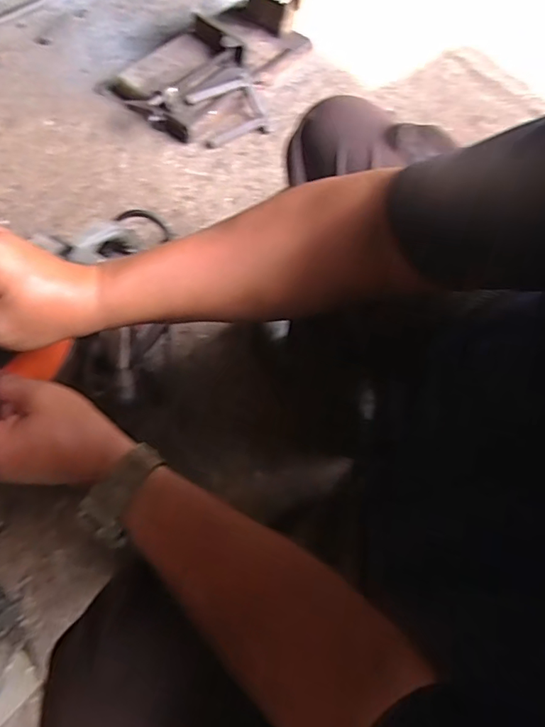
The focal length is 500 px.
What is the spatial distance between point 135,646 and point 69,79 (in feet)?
4.07

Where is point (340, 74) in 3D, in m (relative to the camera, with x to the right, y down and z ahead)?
(0.165, -0.720, 1.170)

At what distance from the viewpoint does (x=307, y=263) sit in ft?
1.17

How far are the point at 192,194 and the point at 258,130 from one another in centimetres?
23.0

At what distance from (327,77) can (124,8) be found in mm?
606

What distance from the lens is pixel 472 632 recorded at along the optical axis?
0.38 metres

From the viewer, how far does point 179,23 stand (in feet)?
3.75

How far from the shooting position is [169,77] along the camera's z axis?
1.05m

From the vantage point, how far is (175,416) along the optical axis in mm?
861

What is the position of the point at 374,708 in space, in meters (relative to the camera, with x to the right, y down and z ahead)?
(0.050, 0.185, 0.331)

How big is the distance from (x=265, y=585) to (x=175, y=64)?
1.12m

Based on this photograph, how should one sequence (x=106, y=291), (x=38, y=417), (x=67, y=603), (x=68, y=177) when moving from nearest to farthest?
(x=106, y=291) → (x=38, y=417) → (x=67, y=603) → (x=68, y=177)

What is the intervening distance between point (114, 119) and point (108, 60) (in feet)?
0.75

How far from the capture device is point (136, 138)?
104.3cm

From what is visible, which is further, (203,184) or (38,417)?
(203,184)

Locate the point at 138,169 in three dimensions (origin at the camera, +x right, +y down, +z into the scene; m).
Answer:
(-0.299, -0.433, 1.019)

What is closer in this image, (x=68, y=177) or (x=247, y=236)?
(x=247, y=236)

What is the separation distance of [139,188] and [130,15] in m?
0.60

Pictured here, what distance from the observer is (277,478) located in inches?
34.43

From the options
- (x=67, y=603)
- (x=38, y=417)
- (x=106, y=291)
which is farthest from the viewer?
(x=67, y=603)

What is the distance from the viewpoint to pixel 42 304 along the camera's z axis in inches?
11.94

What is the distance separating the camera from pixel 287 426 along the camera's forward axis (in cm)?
87.3

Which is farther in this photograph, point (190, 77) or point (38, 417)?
point (190, 77)
